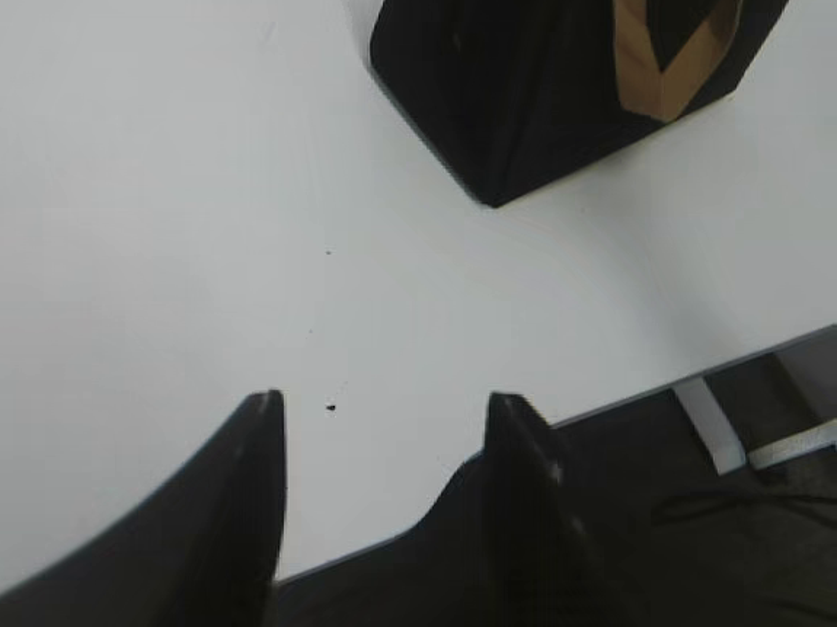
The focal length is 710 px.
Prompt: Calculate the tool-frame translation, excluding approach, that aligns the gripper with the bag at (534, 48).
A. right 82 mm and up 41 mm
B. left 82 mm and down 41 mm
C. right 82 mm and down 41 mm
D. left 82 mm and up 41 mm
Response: A

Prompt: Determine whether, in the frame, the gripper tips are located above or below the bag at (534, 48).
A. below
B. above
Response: A

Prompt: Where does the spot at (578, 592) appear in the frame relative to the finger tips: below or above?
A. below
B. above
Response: A

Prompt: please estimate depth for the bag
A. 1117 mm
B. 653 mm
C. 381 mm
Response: C

